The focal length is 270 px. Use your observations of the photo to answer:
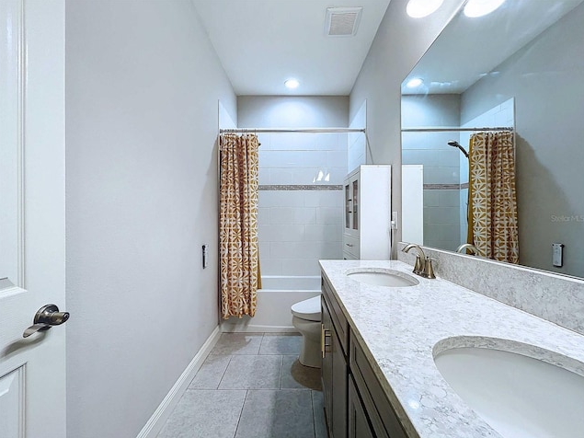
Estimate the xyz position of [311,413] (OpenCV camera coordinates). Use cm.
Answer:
(11, 113, 158)

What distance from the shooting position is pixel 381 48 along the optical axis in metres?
2.14

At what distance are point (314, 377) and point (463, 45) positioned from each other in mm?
2113

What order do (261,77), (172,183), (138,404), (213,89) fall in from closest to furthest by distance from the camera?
(138,404)
(172,183)
(213,89)
(261,77)

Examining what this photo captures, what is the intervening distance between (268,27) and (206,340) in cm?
263

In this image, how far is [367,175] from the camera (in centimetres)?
190

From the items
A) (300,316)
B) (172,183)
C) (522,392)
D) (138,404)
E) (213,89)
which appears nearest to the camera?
(522,392)

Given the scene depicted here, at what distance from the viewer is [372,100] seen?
7.85 ft

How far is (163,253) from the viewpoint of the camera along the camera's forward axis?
148 cm

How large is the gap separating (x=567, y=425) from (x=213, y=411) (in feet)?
5.41

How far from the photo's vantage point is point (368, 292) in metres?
1.00

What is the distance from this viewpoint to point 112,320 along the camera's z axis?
106cm

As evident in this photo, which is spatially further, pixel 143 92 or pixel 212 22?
pixel 212 22

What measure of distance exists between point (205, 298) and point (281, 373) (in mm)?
833

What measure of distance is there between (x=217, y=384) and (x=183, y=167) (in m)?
1.49

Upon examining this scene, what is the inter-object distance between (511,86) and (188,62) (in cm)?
184

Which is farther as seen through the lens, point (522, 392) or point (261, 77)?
point (261, 77)

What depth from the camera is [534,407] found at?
1.74 ft

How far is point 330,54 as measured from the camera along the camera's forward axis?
8.40 ft

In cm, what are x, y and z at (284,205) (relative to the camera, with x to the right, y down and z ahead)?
(-9, -17, 348)

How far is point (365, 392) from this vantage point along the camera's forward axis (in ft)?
2.10

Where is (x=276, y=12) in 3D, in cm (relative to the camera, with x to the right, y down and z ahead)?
(-12, -156, 203)

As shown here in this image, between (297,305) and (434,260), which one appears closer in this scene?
(434,260)
